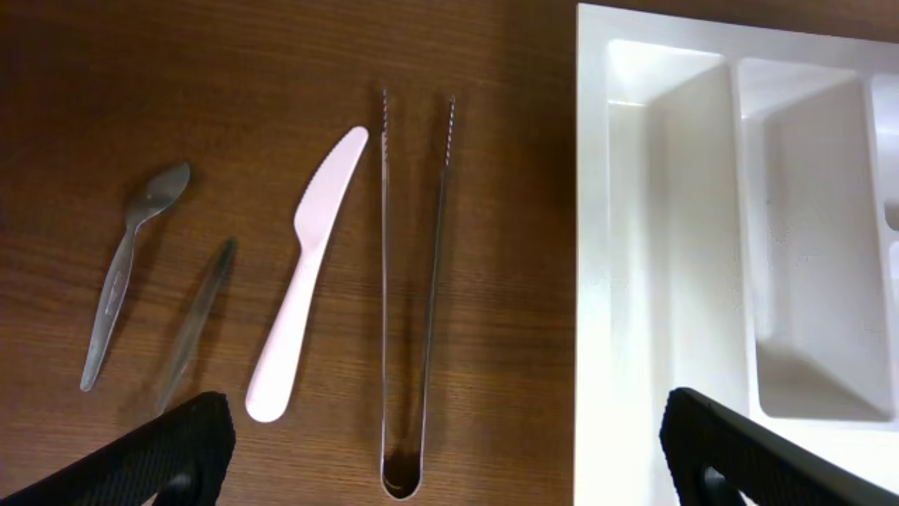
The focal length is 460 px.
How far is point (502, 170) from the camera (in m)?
0.281
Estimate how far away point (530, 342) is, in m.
0.264
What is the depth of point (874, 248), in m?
0.248
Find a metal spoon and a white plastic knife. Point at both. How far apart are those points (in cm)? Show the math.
Metal spoon: pixel (160, 194), depth ≈ 25.5 cm
White plastic knife: pixel (323, 197), depth ≈ 26.3 cm
Offset in the image plane ≈ 9.0 cm
Depth offset = 26.3 - 25.5 = 0.8 cm
Straight-line distance = √(offset in the image plane² + depth offset²) = √(9.0² + 0.8²) = 9.0 cm
